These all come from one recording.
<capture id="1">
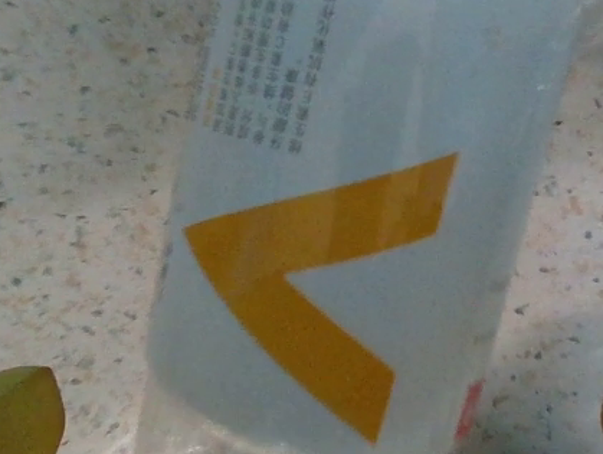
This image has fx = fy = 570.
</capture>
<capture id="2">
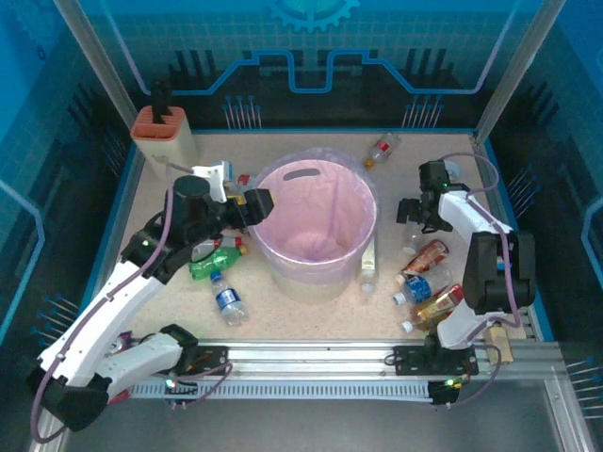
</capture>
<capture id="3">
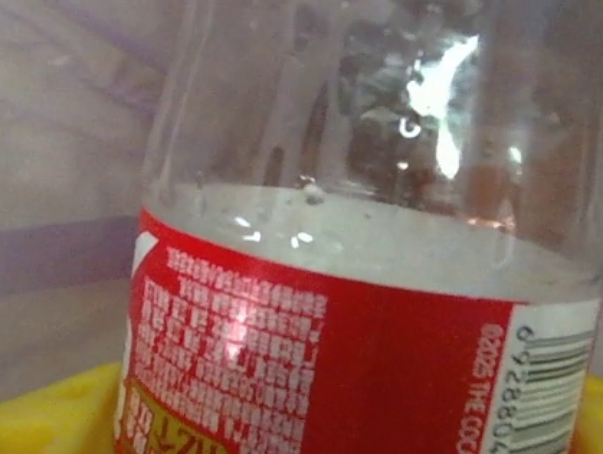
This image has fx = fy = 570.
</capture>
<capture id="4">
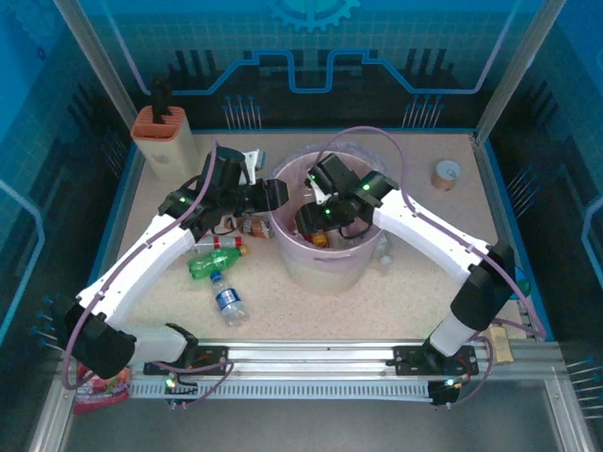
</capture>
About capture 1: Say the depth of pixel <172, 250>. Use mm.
It's 98 millimetres away.
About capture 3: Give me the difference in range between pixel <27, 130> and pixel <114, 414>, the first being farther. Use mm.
Close to 46 millimetres.
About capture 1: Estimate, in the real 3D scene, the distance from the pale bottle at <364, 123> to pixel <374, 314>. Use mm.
Roughly 27 millimetres.
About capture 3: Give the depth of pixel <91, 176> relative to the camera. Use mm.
Maybe 141 millimetres.
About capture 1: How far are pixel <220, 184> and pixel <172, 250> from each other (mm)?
roughly 18 millimetres
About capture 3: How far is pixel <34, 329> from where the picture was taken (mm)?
Maybe 144 millimetres.
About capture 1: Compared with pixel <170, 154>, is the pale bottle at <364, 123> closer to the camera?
yes
